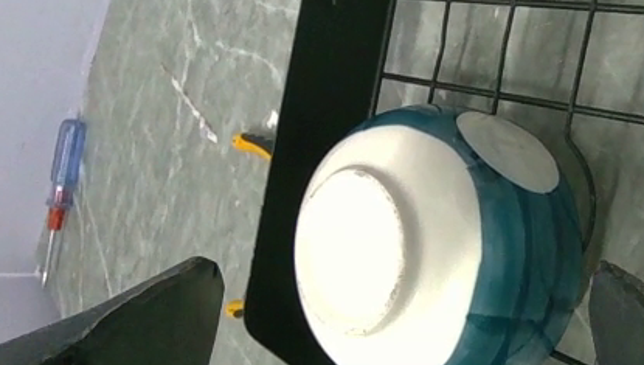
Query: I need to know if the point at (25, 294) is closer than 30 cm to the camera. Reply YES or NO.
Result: NO
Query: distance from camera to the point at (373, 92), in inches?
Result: 12.3 in
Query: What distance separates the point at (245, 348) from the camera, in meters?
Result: 0.437 m
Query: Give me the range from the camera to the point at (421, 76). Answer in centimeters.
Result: 31.3 cm
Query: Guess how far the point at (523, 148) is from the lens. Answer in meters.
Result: 0.233 m
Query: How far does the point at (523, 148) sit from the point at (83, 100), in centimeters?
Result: 51.6 cm
